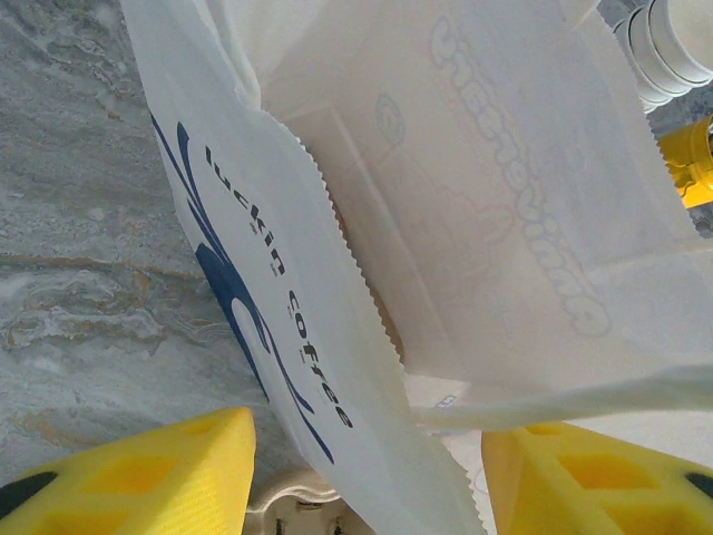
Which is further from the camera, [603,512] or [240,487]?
[240,487]

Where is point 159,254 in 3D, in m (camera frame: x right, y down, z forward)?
(-0.161, -0.011, 0.346)

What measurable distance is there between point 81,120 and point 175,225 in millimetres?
109

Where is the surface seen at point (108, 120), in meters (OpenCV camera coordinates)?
(-0.205, -0.119, 0.350)

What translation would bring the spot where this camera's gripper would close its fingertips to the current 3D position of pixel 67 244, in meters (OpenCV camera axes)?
(-0.222, -0.053, 0.232)

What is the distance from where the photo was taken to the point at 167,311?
341 millimetres

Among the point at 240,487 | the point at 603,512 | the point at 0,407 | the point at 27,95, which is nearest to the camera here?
the point at 603,512

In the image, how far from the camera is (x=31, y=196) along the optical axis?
32.2cm

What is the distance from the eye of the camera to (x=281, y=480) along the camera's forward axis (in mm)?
329

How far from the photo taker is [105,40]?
0.360 meters

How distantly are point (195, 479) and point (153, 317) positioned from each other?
0.305 m

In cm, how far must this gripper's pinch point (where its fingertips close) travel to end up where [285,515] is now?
27.5

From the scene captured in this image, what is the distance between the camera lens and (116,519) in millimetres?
57

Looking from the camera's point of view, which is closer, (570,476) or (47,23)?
(570,476)

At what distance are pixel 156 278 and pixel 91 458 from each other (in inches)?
11.83

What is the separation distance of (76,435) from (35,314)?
91 millimetres

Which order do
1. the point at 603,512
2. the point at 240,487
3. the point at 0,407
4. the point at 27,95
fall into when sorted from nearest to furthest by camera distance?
the point at 603,512, the point at 240,487, the point at 0,407, the point at 27,95

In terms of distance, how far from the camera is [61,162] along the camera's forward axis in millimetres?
333

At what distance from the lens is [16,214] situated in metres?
0.317

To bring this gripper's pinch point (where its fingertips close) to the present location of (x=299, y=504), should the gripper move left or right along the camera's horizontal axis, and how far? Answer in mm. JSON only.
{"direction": "left", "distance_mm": 48}

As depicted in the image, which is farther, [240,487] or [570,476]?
[240,487]

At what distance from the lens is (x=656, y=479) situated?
61 mm

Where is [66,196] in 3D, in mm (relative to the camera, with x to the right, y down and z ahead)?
(-226, -54, 330)

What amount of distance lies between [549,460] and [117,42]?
17.17 inches

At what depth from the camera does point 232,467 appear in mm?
80

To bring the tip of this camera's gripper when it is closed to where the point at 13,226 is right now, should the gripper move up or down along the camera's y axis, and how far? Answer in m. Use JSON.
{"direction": "up", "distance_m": 0.065}

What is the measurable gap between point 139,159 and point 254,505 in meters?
0.278
